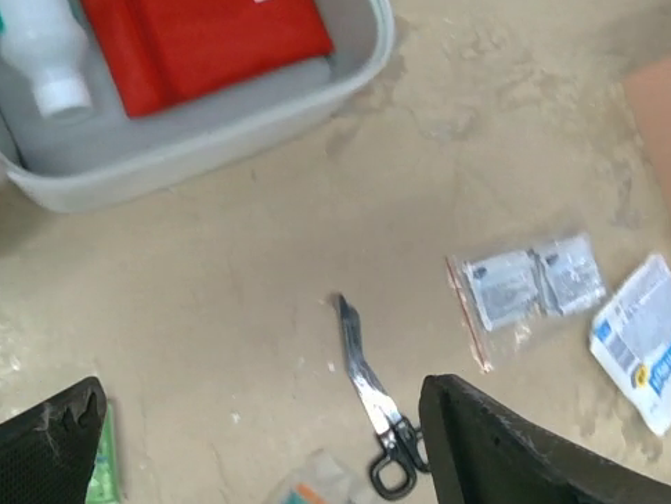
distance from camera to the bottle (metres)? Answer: Seen from the camera, the bottle lies at a depth of 0.308 m.
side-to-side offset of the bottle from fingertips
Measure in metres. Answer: To be in line with the bottle, the fingertips should slide 0.130 m to the left.
